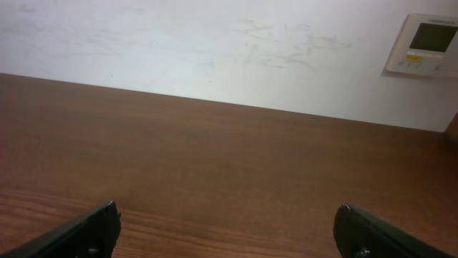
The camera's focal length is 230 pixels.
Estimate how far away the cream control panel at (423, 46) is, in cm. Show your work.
Real span ≈ 13.0 cm
Edges: (421, 75), (427, 15)
Span in the image = sqrt((427 - 421)^2 + (75 - 15)^2) = 60 px
Distance from the camera = focal length * real span / span in the image = 230 * 13.0 / 60 = 49.8 cm
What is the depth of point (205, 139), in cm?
46.1
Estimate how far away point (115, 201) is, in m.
0.307
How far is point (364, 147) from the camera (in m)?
0.498
